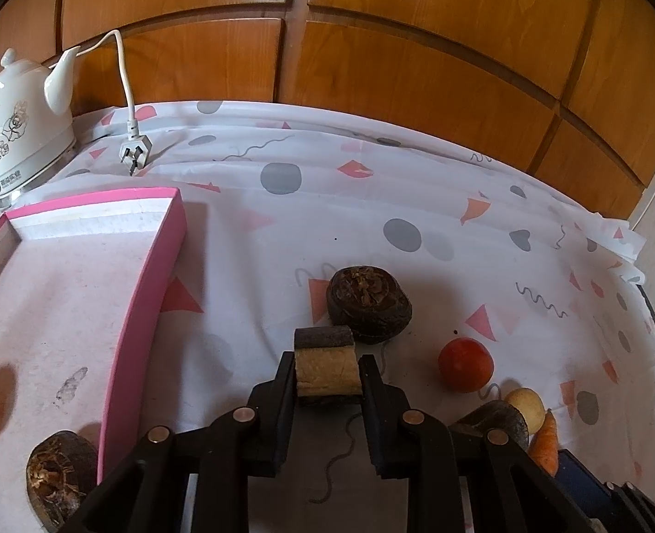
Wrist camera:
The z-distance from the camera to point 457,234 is 0.219 m.
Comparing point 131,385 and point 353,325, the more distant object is point 353,325.
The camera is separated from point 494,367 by 0.141 m.
